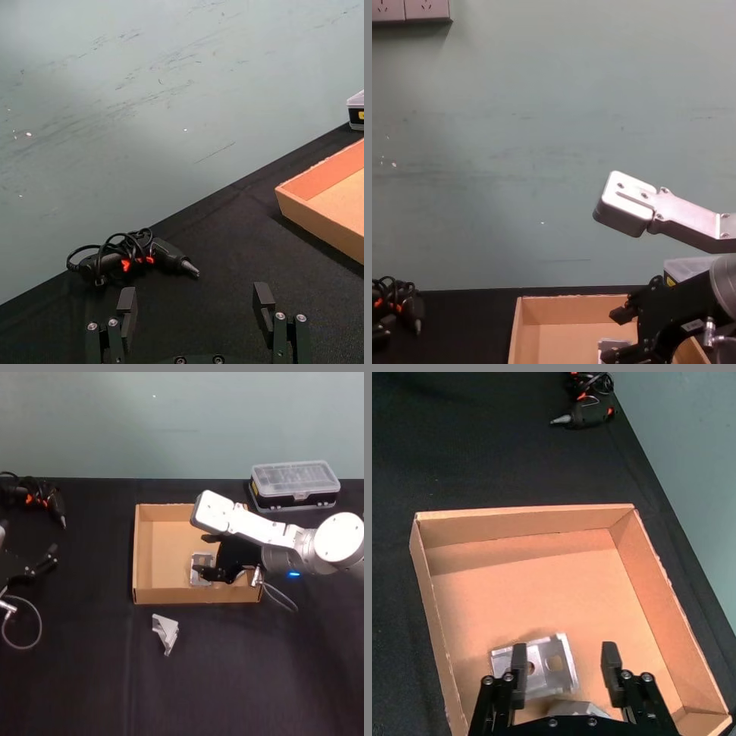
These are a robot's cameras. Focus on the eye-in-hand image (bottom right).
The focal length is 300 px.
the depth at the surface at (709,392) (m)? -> 0.616 m
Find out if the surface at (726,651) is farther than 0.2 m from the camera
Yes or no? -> yes
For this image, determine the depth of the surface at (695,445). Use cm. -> 64.9 cm
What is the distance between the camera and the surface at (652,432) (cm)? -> 73.2 cm
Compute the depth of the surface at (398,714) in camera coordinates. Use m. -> 0.164 m
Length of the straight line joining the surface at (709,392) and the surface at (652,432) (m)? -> 0.143 m
